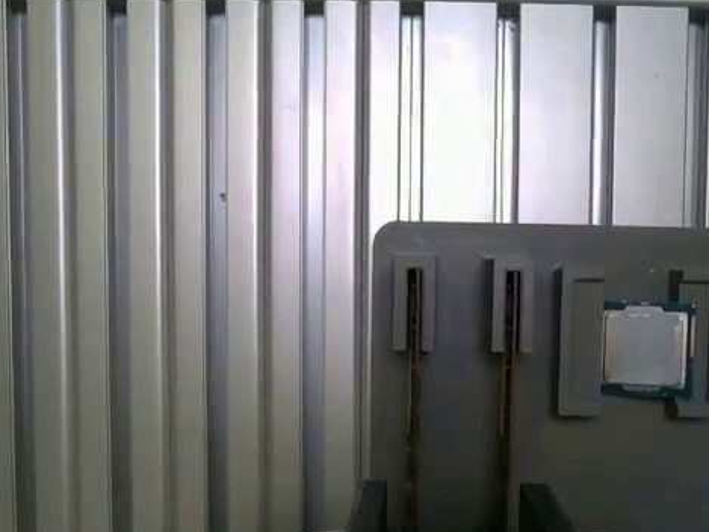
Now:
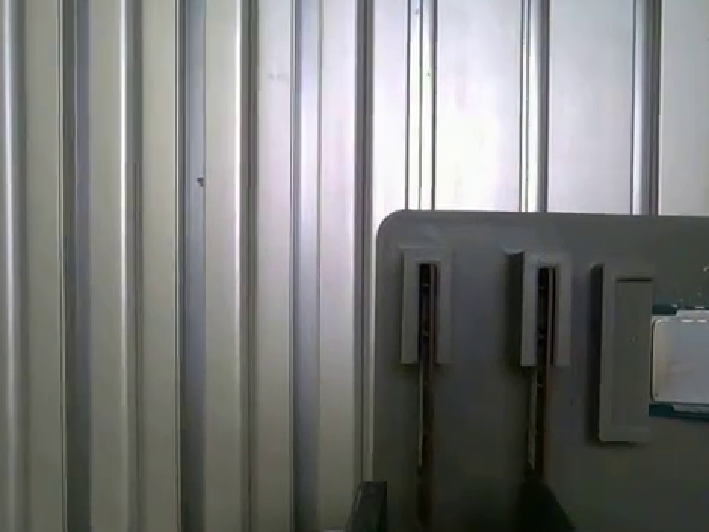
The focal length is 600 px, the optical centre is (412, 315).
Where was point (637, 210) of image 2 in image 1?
[594, 221]
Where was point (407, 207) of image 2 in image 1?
[398, 219]
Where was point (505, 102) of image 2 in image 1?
[482, 128]
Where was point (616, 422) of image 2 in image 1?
[573, 399]
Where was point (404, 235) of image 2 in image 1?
[395, 243]
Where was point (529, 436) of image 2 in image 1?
[501, 411]
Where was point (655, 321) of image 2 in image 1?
[607, 315]
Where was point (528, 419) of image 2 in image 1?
[500, 397]
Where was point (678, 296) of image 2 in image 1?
[626, 294]
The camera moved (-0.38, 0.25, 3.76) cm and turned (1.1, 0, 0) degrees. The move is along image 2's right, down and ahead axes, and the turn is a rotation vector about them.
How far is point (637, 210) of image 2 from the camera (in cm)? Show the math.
In image 1: (594, 221)
Lens distortion: small
Corrected for the turn = (594, 221) rotated by (-1.1, 0, 0) degrees = (593, 233)
Shift in x = 593 − 637 = -44 px
Pixels from centre = 593 − 412 = 181 px
Depth = (focal length × move right − pixels from centre × move ahead) ÷ shift = (600 × (-0.38) − 181 × 3.76) ÷ (-44) = (-228 − 680.56) ÷ (-44) = -908.56 ÷ (-44) = 20.6 cm
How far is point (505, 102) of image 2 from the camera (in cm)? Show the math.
In image 1: (482, 128)
Lens distortion: small
Corrected for the turn = (482, 128) rotated by (-1.1, 0, 0) degrees = (482, 141)
Shift in y = 141 − 102 = 39 px
Pixels from centre = 141 − 315 = -174 px
Depth = (focal length × move down − pixels from centre × move ahead) ÷ shift = (600 × 0.25 − (-174) × 3.76) ÷ 39 = (150 − (-654.24)) ÷ 39 = 804.24 ÷ 39 = 20.6 cm
